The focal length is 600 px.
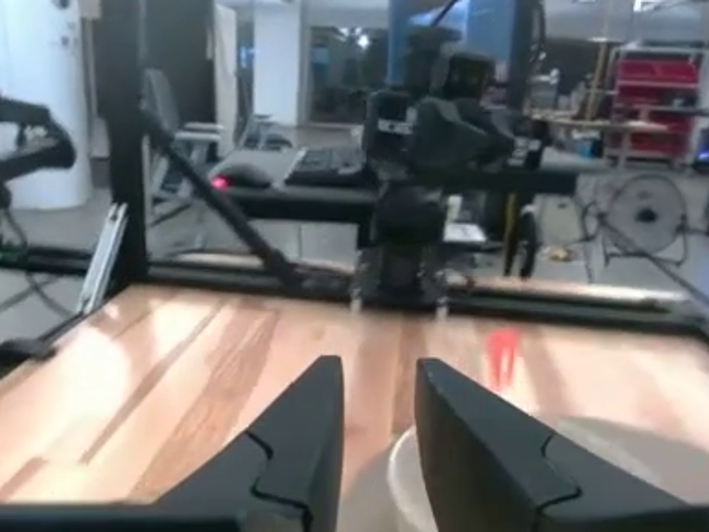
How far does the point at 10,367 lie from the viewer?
553 mm

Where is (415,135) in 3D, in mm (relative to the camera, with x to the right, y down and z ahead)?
(56, -123, 575)

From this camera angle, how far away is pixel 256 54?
14.574ft

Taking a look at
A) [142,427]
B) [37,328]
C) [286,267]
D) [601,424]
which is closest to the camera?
[142,427]

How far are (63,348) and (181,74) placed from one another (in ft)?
10.897

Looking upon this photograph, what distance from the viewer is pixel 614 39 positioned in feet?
15.786

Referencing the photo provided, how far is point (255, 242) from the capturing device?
76.3cm

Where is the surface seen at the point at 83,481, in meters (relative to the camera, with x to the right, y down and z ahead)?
(-0.190, 0.151, 0.409)

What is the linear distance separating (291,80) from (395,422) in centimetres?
426.5

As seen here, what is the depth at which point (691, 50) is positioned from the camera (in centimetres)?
482.5

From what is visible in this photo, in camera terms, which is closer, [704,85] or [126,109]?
[126,109]

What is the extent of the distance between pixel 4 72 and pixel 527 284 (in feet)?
12.850

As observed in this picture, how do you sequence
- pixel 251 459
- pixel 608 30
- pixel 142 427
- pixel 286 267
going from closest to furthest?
pixel 251 459 → pixel 142 427 → pixel 286 267 → pixel 608 30

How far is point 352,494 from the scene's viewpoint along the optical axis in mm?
420

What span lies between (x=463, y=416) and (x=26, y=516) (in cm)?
5.8

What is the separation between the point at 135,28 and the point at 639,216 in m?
3.678

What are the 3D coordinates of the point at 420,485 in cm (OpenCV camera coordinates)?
(4.1, 13.7, 37.5)

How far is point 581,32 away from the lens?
15.782 ft

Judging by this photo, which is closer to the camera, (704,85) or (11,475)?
(11,475)

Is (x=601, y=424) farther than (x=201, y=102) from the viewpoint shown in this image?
No

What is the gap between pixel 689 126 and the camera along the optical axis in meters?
4.875

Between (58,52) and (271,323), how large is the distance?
381.4 centimetres

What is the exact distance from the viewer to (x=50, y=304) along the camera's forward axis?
2.294 ft
